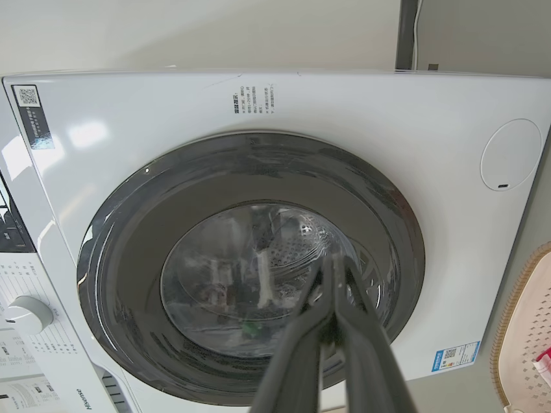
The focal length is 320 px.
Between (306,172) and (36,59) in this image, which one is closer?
(306,172)

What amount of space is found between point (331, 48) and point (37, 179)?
65.7cm

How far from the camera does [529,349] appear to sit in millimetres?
395

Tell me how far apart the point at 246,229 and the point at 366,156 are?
193 mm

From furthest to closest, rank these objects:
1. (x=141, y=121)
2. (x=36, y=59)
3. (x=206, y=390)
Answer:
(x=36, y=59) > (x=206, y=390) > (x=141, y=121)

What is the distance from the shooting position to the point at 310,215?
457 millimetres

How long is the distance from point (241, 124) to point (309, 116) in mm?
79

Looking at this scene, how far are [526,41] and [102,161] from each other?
0.629 meters

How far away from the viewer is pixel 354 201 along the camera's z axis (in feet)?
1.340

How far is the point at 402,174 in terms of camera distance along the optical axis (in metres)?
0.428

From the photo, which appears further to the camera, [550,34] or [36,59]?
[36,59]

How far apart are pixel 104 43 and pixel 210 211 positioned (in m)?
0.579

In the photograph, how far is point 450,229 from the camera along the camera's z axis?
47.0cm

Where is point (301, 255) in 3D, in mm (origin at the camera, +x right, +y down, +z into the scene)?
(40, 77, 504)

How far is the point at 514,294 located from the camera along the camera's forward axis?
36.9 cm

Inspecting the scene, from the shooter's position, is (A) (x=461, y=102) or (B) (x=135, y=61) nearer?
(A) (x=461, y=102)

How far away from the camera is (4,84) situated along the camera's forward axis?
0.341 meters

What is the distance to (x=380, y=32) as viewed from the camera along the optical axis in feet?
2.546

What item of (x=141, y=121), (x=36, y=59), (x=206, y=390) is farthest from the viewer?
(x=36, y=59)

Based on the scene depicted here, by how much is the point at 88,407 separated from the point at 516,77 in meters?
0.860

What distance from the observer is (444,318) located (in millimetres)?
551

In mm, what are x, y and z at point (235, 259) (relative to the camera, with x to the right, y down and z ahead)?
(-60, 78, 487)

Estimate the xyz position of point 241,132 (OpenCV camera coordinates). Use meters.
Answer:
(-0.036, -0.080, 0.366)
